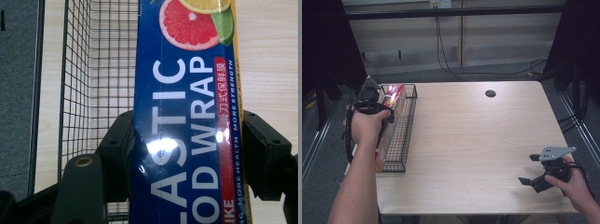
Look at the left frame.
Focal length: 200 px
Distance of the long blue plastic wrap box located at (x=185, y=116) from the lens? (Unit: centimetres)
8.2 cm
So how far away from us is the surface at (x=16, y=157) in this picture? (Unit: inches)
36.1 in
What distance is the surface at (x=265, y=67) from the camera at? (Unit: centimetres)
26.9 cm
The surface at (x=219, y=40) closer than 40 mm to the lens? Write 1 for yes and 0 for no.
0
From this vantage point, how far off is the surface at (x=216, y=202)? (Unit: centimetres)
7.2 cm
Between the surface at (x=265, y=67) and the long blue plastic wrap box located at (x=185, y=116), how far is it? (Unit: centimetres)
24.8 cm
